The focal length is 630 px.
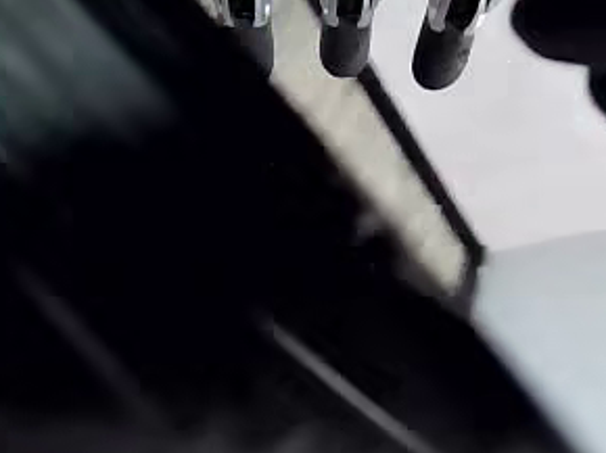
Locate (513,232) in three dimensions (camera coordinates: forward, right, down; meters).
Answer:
(1.318, 0.447, 0.012)

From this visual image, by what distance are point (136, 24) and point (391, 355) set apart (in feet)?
0.174

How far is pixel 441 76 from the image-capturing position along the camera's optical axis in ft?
0.622

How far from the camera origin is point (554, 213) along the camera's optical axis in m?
1.289

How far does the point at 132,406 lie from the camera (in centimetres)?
8.8

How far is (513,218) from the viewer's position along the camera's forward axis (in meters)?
1.349

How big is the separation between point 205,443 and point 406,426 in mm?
27

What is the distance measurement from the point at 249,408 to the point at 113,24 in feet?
0.172

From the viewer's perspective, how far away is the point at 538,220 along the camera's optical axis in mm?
1303

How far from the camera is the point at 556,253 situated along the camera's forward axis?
3.921 feet

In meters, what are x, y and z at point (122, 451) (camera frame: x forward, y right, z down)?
(0.090, -0.023, 0.029)

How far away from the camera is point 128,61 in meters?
0.081

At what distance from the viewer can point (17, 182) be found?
0.083 meters

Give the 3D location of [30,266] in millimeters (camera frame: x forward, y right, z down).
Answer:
(84, -34, 5)

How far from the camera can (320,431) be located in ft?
0.279
